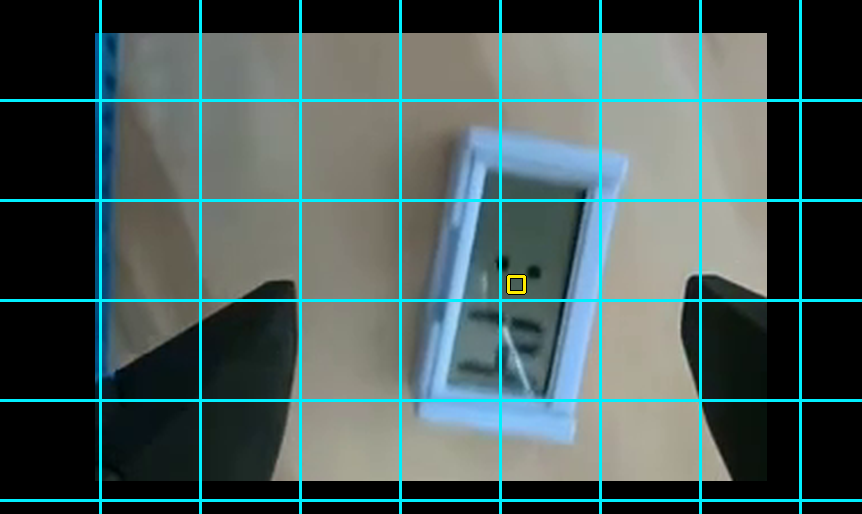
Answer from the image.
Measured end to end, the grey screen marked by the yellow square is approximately 4.8 centimetres.
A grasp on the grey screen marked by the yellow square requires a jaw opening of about 2.3 centimetres.
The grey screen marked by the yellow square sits 16.6 centimetres from the camera.
